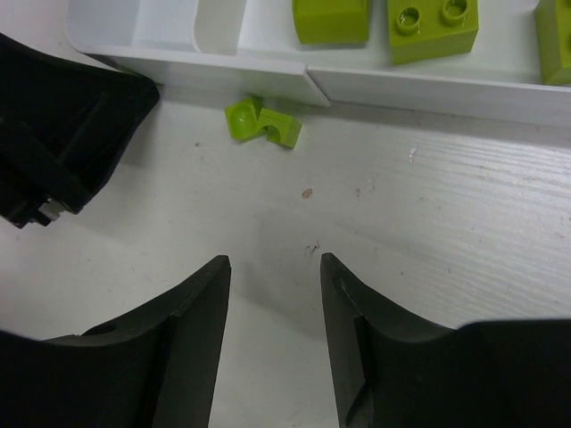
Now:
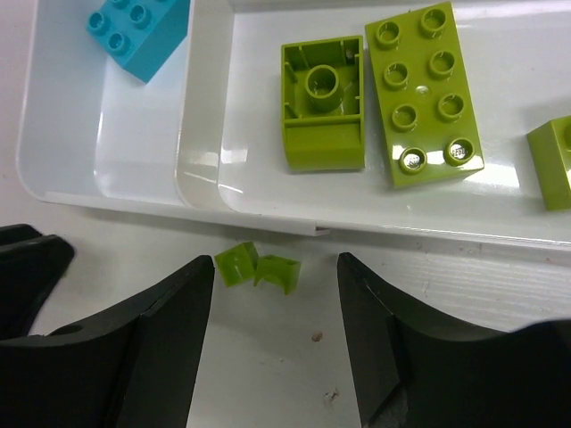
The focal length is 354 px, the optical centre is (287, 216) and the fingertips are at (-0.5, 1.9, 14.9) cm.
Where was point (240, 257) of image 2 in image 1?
[247, 112]
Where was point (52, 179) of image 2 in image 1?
[92, 30]
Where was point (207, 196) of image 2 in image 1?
[217, 45]
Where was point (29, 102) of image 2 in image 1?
out of view
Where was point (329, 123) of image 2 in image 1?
out of view
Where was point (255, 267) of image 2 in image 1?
[258, 118]
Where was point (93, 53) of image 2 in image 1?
out of view
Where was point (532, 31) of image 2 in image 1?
out of view
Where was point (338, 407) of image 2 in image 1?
[316, 258]
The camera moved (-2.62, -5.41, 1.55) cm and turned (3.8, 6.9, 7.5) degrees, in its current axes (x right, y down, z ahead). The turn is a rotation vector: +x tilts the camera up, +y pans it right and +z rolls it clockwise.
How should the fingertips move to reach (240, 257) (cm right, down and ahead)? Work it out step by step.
Same point in image 1: (247, 112)
Lens distortion: small
With the camera's turn undone = (247, 112) rotated by (-3.8, -6.9, -7.5) degrees = (192, 144)
Shift in y = 144 - 257 = -113 px
Pixels from centre = 144 - 216 = -72 px
Depth = (focal length · move down - pixels from centre · move ahead) / shift = (354 · (-5.41) - (-72) · 1.55) / (-113) = (-1915.14 - (-111.6)) / (-113) = -1803.54 / (-113) = 16.0 cm
Right of the camera = (x - centre x) · depth / focal length = (240 - 287) · 16.0 / 354 = -2.1 cm
Down from the camera = (y - centre y) · depth / focal length = (257 - 216) · 16.0 / 354 = 1.9 cm
Offset = (right, down, depth) - fingertips = (-2.1, 1.9, 16.0) - (-0.5, 1.9, 14.9) = (-1.6, 0.0, 1.1) cm
Would closing now pinch that exact spot? maybe
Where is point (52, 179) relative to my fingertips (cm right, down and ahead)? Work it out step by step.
Same point in image 1: (92, 30)
Lens distortion: small
With the camera's turn undone = (92, 30) rotated by (-3.8, -6.9, -7.5) degrees = (17, 76)
Shift in y = 76 - 179 = -103 px
Pixels from centre = 76 - 216 = -140 px
Depth = (focal length · move down - pixels from centre · move ahead) / shift = (354 · (-5.41) - (-140) · 1.55) / (-103) = (-1915.14 - (-217)) / (-103) = -1698.14 / (-103) = 16.5 cm
Right of the camera = (x - centre x) · depth / focal length = (52 - 287) · 16.5 / 354 = -11.0 cm
Down from the camera = (y - centre y) · depth / focal length = (179 - 216) · 16.5 / 354 = -1.7 cm
Offset = (right, down, depth) - fingertips = (-11.0, -1.7, 16.5) - (-0.5, 1.9, 14.9) = (-10.5, -3.6, 1.6) cm
Would closing now pinch that exact spot? no
